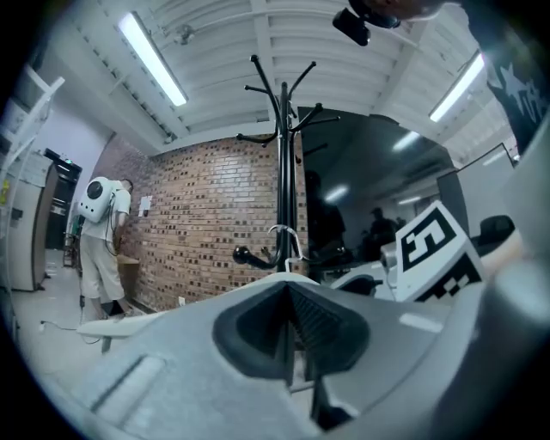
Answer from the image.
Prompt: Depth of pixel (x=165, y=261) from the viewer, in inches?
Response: 43.2 in

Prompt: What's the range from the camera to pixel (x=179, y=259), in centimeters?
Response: 110.2 cm

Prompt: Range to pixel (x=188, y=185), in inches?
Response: 50.6 in

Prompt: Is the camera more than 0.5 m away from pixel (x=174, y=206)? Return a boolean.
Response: true

